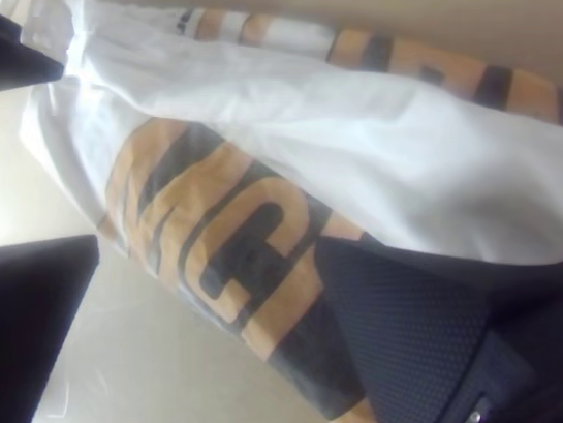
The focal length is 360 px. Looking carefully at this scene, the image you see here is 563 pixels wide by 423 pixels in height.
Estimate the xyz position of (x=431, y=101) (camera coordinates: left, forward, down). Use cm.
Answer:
(-5.7, 11.8, -3.7)

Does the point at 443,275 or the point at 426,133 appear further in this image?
the point at 426,133

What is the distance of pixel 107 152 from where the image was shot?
204 mm

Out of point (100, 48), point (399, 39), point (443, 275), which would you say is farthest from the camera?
point (100, 48)

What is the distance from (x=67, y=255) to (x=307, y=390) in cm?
10.7

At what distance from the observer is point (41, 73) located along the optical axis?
0.18 m

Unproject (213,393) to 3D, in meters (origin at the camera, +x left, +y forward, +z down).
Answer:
(0.033, 0.182, 0.106)

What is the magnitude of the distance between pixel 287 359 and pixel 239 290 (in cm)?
3.7

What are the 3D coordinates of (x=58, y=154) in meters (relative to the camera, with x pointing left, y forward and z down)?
(0.165, 0.225, -0.039)

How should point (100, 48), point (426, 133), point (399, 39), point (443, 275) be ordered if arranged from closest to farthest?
point (443, 275), point (426, 133), point (399, 39), point (100, 48)

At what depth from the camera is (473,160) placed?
0.397 feet

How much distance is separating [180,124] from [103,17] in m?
0.10

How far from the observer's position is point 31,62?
168 mm

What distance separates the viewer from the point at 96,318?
22.3 cm

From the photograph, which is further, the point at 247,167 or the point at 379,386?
the point at 247,167

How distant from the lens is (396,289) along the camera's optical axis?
7.6cm

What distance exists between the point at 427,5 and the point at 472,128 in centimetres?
7.5

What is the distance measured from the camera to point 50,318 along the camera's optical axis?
0.07 metres

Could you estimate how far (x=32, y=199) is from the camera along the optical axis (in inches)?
10.84

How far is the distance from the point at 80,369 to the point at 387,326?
0.25 meters

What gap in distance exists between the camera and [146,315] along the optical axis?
204mm

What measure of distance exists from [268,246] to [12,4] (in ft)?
1.96

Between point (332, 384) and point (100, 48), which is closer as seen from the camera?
point (332, 384)
